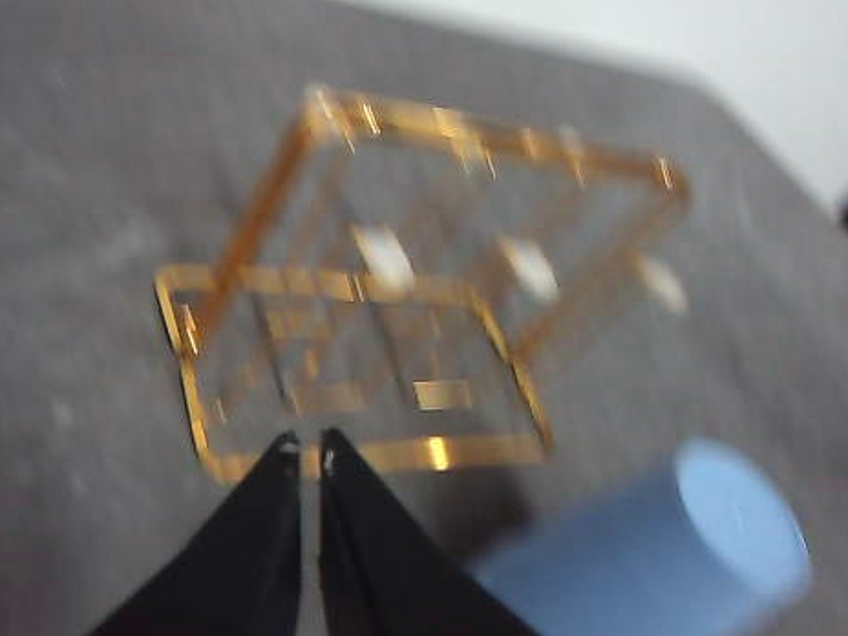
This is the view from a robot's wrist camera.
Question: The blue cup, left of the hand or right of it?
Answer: Confirmed: right.

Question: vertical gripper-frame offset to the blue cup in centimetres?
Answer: Moving 14.2 cm down aligns it.

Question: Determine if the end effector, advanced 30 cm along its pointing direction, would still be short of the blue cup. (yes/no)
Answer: no

